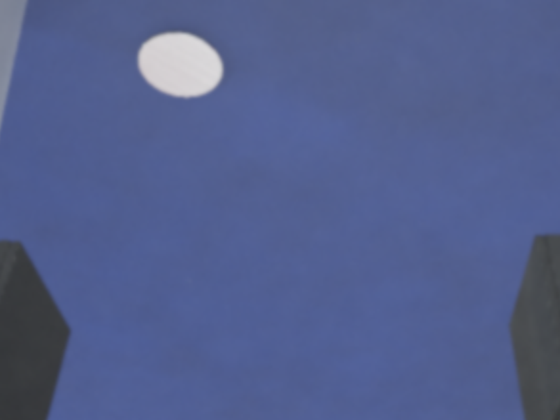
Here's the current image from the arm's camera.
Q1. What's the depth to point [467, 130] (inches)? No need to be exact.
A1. 10 in

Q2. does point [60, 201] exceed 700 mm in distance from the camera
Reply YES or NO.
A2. NO

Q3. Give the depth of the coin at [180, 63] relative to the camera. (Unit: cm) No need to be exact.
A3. 23 cm

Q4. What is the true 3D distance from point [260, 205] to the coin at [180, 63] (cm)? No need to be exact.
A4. 7 cm

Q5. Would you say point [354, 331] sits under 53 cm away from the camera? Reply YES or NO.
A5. YES

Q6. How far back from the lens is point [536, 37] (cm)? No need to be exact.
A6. 22 cm

